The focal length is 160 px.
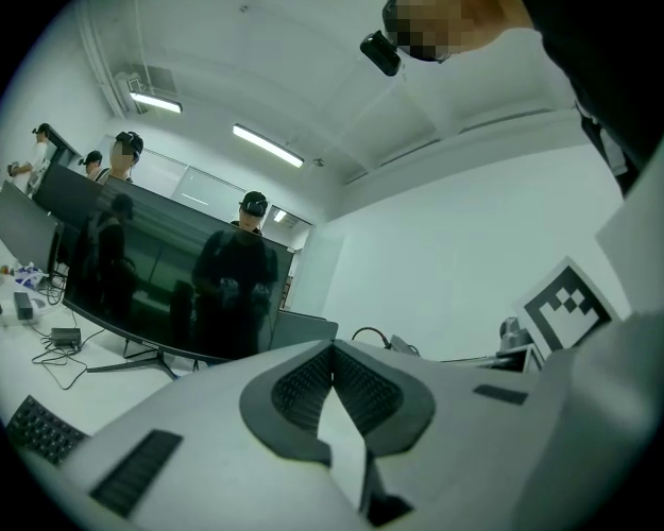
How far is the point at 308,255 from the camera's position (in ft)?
10.726

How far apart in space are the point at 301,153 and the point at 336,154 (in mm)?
667

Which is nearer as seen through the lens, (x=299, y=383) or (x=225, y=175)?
(x=299, y=383)

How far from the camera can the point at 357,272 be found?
2079mm

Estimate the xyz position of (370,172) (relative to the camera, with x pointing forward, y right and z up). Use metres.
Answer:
(2.574, 0.678, 1.660)

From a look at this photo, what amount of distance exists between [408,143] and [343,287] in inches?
95.77

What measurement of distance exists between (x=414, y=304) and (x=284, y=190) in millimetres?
2848

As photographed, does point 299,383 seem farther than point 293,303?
No

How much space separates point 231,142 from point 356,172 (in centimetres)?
246.0

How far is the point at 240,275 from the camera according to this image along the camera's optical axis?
379mm

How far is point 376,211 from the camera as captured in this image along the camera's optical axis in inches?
86.39

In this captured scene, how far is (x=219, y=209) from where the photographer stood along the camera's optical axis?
227.2cm

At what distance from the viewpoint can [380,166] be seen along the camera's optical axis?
2.458 meters

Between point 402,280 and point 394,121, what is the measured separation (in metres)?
2.213

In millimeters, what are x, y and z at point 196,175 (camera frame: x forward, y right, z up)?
(1983, -2261, 1481)

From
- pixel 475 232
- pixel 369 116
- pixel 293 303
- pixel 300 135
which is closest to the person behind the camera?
pixel 475 232

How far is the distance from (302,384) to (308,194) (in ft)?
11.101

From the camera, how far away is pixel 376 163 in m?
2.561

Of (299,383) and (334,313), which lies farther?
(334,313)

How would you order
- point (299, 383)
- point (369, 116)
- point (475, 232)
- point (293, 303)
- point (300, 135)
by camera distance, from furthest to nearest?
point (293, 303), point (300, 135), point (369, 116), point (475, 232), point (299, 383)

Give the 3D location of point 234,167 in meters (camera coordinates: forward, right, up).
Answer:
(2.287, -1.709, 1.709)

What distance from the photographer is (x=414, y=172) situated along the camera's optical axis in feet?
6.159

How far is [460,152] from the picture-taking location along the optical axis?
4.488 ft
